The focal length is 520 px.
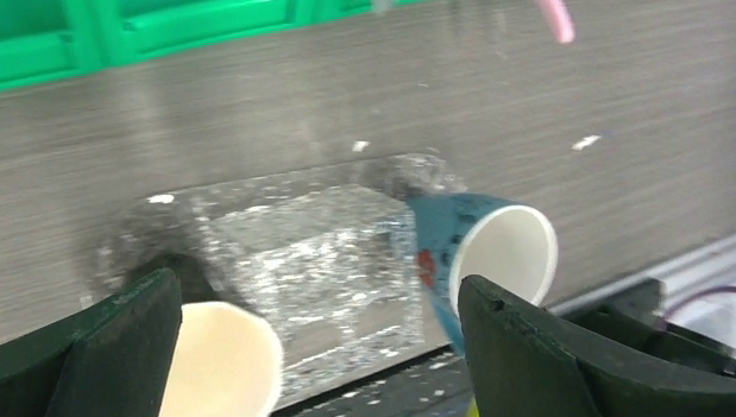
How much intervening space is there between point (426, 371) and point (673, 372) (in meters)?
0.397

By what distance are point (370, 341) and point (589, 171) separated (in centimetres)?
30.0

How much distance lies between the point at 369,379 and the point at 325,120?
0.733 ft

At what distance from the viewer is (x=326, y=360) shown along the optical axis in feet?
1.001

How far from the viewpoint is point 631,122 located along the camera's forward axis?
0.515 meters

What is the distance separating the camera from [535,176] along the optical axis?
470 millimetres

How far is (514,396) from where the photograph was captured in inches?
4.27

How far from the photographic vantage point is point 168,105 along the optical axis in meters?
0.310

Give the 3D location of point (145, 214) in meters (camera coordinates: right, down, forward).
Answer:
(-0.142, 0.004, 0.316)

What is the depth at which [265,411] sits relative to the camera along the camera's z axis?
0.255m

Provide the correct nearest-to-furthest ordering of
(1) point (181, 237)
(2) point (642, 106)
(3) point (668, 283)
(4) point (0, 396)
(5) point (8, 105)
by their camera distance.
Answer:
(4) point (0, 396)
(5) point (8, 105)
(1) point (181, 237)
(2) point (642, 106)
(3) point (668, 283)

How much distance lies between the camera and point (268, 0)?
282mm

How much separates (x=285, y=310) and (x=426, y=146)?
186 mm

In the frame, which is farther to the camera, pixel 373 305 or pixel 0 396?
pixel 373 305

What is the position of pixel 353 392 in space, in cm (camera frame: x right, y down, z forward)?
(-1.3, 15.5, 42.8)

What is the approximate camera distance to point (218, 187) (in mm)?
335

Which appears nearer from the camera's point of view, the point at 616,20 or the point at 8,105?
the point at 8,105

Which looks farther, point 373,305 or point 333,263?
point 373,305

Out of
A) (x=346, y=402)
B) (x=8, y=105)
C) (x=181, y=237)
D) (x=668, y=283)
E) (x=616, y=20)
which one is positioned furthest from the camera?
(x=668, y=283)

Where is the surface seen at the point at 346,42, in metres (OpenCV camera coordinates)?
(-0.016, -0.115, 0.357)

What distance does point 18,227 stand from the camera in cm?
28.4

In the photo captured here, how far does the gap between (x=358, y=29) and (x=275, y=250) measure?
0.574 ft

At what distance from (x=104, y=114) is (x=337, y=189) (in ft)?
0.518
